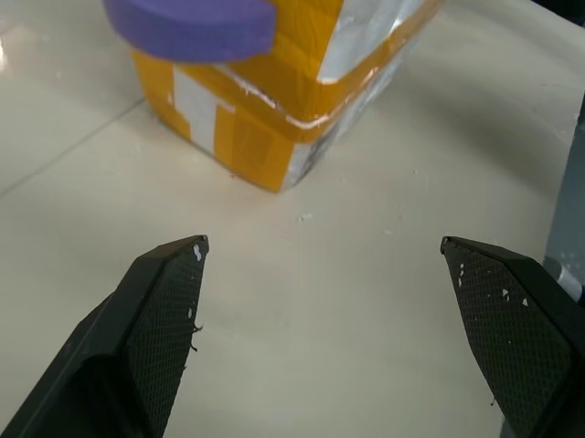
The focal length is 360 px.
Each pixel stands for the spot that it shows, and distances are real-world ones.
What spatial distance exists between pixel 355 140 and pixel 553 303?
298 millimetres

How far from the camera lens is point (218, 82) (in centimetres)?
22.0

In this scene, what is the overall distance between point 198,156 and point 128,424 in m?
0.260

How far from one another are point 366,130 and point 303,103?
0.581ft

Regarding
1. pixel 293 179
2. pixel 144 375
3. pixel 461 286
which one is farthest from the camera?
pixel 293 179

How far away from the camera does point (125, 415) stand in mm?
62

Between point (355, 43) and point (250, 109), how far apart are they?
78 millimetres

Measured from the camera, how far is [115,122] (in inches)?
11.70

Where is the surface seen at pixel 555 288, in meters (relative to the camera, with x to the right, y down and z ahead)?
(0.051, 0.013, 0.068)

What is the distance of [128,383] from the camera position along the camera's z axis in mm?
60

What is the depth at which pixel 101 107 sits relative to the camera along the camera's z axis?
301mm

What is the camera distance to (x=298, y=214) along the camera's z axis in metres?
0.296

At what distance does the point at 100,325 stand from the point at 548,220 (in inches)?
16.59

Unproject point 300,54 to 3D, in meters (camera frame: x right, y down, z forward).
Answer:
(0.004, -0.079, 0.168)

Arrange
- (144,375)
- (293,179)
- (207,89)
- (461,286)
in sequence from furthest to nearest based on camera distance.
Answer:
(293,179)
(207,89)
(461,286)
(144,375)

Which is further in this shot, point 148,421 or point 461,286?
point 461,286

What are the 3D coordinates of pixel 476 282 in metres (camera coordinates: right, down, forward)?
(0.044, 0.015, 0.085)

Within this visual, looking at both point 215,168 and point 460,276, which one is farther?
point 215,168

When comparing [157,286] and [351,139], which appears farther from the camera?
[351,139]

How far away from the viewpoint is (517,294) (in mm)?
70

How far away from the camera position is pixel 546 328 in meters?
0.062

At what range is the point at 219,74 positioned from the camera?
213 millimetres

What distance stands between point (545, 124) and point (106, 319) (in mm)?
529
